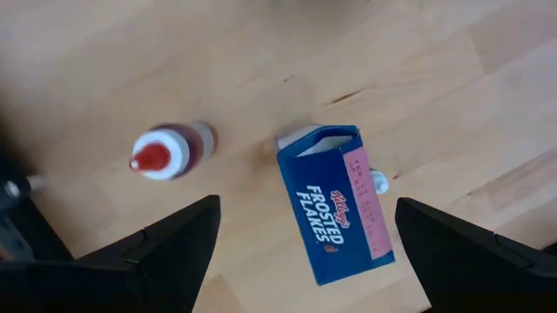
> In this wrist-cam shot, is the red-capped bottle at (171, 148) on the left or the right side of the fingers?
left
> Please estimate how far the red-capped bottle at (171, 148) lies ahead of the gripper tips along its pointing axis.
1.9 inches
